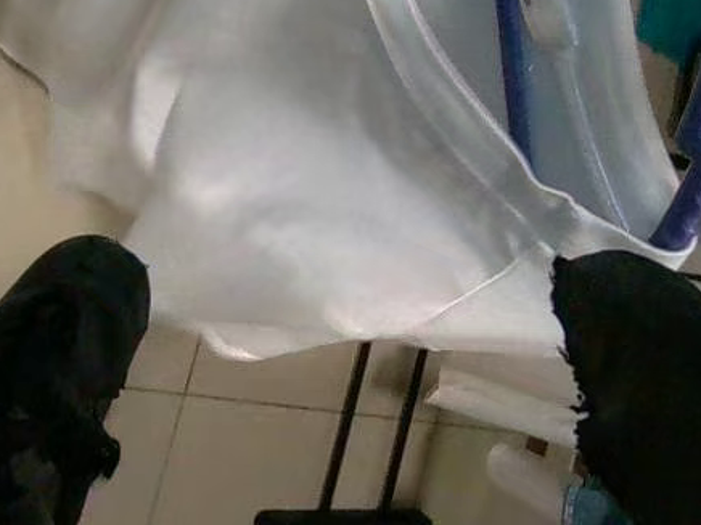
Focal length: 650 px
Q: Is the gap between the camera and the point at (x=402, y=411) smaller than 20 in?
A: no
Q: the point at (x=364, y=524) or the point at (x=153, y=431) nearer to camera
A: the point at (x=153, y=431)
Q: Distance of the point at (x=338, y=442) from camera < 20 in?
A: no
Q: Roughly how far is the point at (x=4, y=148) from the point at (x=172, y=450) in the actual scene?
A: 19.0 in
